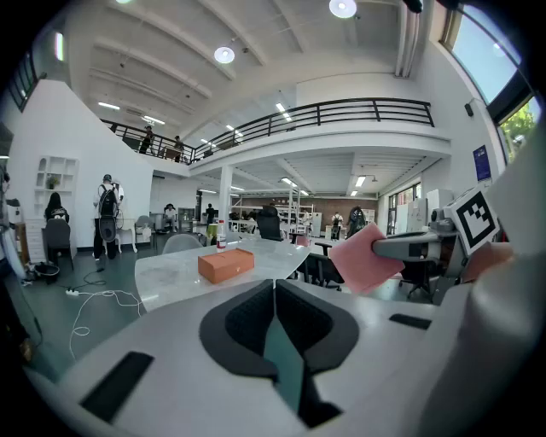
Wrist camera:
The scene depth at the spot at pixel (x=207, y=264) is 0.49 m.
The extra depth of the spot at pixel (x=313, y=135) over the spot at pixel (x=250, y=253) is 1.60 m.
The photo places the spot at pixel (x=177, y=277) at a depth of 0.45 m.
